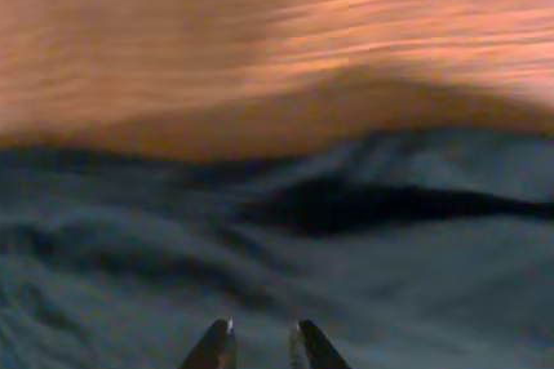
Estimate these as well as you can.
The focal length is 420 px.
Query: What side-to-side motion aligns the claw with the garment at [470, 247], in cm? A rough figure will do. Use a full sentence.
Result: I need to move sideways to line up with the garment at [470, 247], and the move is 8 centimeters to the right.
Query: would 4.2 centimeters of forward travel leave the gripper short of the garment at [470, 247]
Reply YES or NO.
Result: YES.
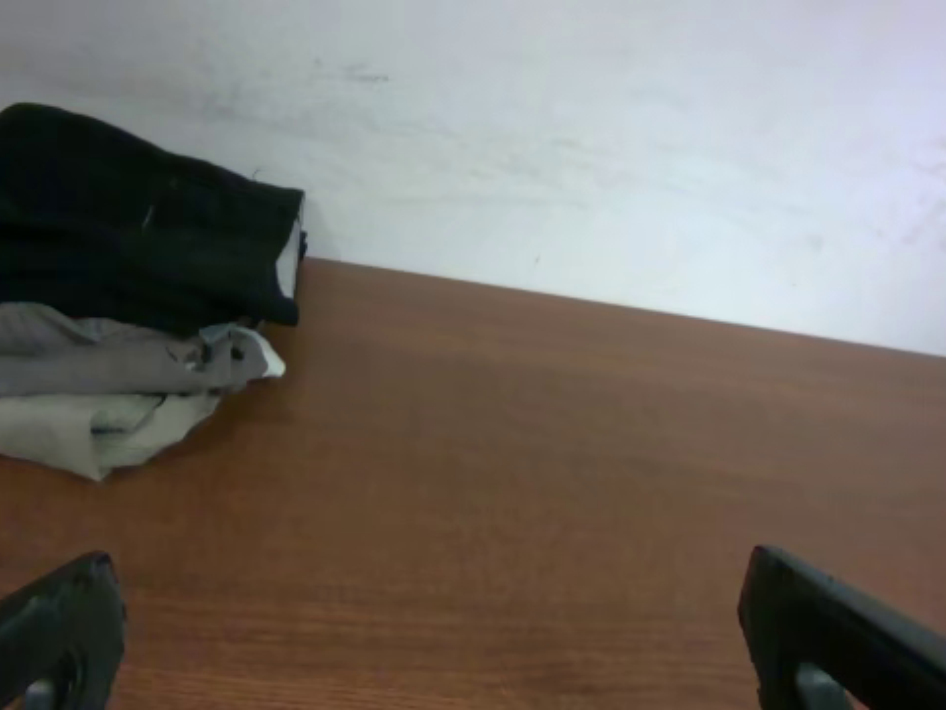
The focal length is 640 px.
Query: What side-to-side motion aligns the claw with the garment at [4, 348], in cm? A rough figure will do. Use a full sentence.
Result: I need to move sideways to line up with the garment at [4, 348], and the move is 22 centimeters to the left.
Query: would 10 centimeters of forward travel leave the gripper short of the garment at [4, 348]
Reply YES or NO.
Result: YES.
